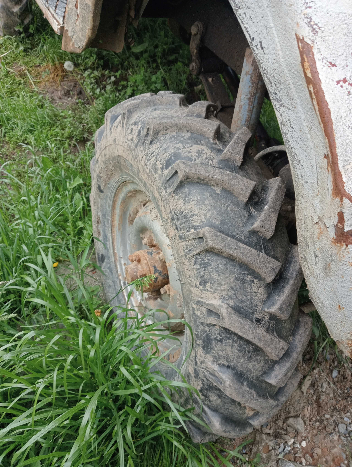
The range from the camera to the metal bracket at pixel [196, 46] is 172 cm.
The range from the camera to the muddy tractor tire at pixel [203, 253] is 120 cm.
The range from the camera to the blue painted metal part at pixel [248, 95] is 140 cm.
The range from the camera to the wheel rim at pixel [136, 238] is 166 cm.
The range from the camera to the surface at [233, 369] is 121 cm.
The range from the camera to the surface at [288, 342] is 124 cm.
